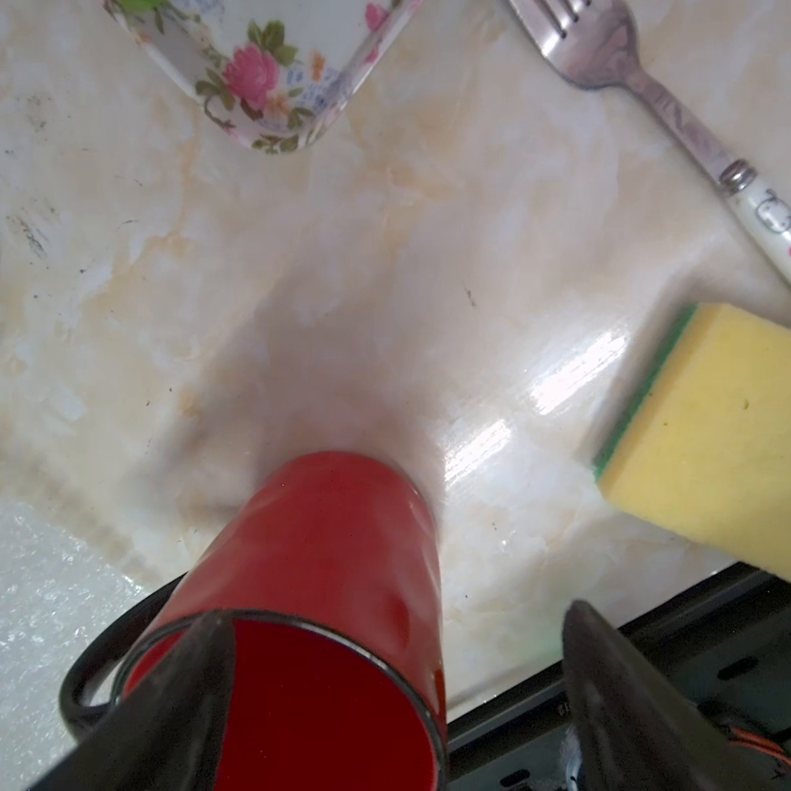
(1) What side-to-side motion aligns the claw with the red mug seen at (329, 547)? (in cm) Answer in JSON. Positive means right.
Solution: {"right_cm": -2.2}
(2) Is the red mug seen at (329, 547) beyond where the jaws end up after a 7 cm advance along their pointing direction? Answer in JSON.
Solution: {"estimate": false}
